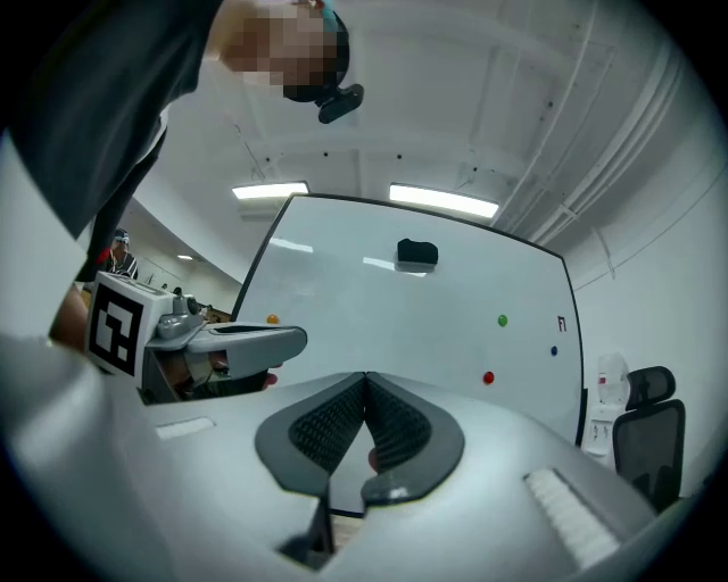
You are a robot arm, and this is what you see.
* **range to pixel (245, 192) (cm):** 201.6
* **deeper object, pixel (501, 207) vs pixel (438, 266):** pixel (501, 207)
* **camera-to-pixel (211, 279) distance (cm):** 390.2
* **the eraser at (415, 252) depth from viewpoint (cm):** 44.5
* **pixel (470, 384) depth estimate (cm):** 35.3
